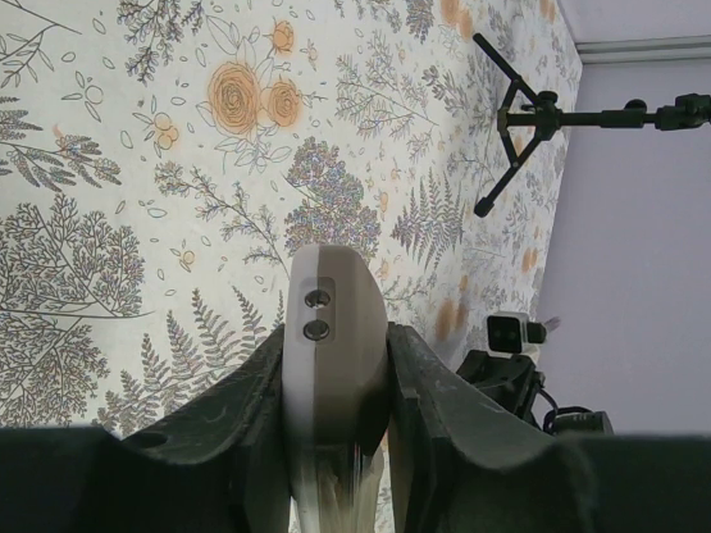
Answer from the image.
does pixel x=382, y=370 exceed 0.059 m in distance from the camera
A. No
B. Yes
B.
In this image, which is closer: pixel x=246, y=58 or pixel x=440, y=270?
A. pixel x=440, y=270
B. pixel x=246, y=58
B.
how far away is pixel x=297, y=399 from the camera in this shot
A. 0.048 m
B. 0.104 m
B.
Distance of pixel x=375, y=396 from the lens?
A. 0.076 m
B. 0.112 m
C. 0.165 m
B.
